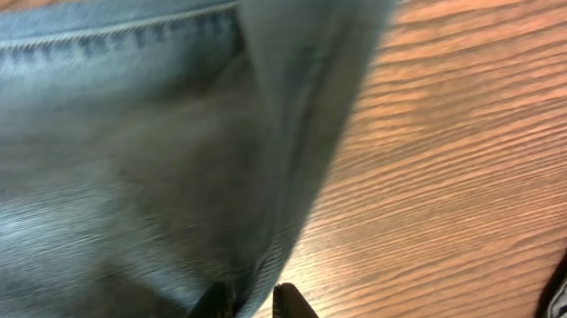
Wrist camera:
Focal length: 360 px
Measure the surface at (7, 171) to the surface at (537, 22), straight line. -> 281 mm.
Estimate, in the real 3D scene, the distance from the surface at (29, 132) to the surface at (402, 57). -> 192 mm.
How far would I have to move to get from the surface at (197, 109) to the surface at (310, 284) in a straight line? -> 137 mm.
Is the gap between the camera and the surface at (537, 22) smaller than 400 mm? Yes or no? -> Yes.
